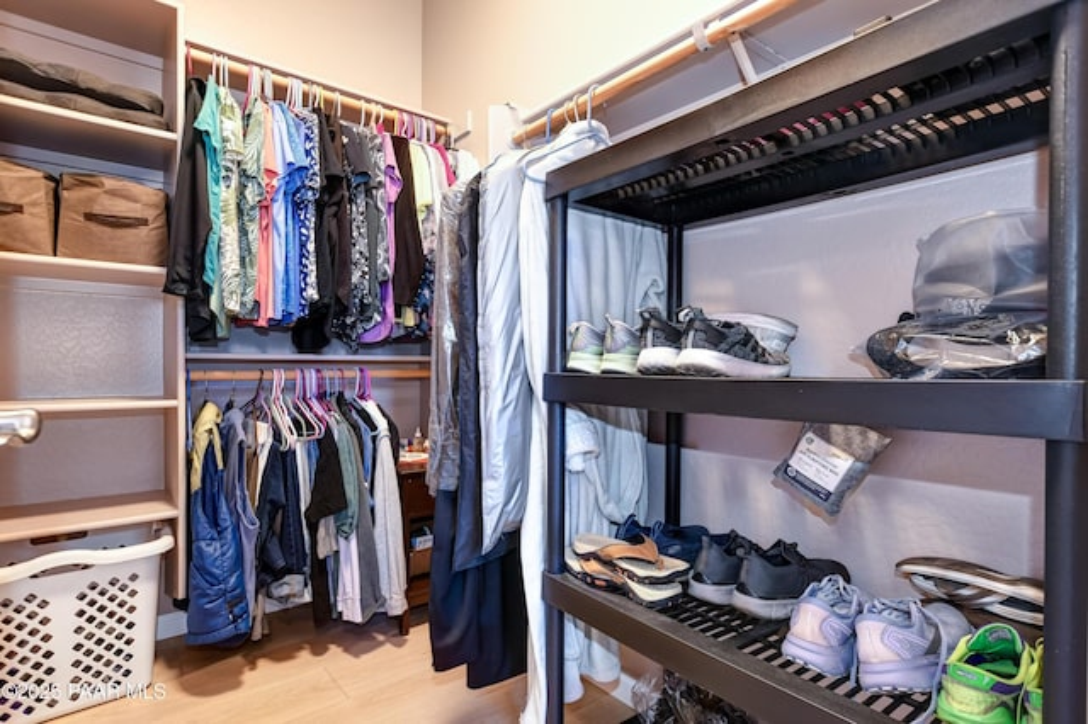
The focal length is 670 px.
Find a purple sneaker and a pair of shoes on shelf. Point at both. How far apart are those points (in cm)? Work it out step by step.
Purple sneaker: pixel (825, 626), depth ≈ 101.1 cm
Pair of shoes on shelf: pixel (872, 636), depth ≈ 97.2 cm
Offset across the image ≈ 5.3 cm
Depth offset = 101.1 − 97.2 = 3.9 cm
Distance = √(offset across the image² + depth offset²) = √(5.3² + 3.9²) = 6.6 cm
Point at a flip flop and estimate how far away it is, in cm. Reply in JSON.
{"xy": [976, 587], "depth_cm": 100.4}
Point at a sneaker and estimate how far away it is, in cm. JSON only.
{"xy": [779, 580], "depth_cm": 115.1}
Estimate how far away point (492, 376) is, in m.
1.365
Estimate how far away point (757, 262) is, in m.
1.483
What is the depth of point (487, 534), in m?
1.361
